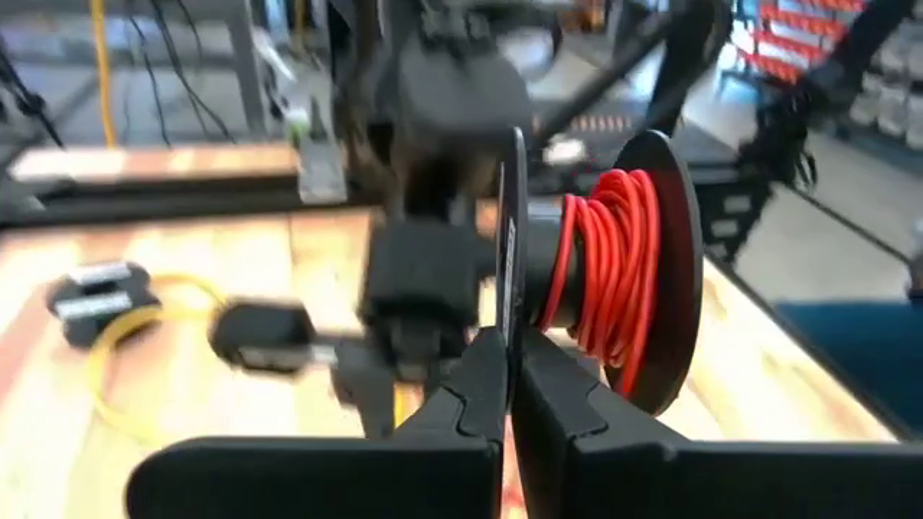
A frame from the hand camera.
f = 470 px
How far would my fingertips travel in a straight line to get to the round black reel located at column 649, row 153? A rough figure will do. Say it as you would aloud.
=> Six centimetres.
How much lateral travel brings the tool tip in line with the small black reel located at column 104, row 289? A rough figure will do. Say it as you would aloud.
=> Twenty-nine centimetres left.
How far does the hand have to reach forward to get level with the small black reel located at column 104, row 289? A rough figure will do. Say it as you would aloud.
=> Twenty-four centimetres.
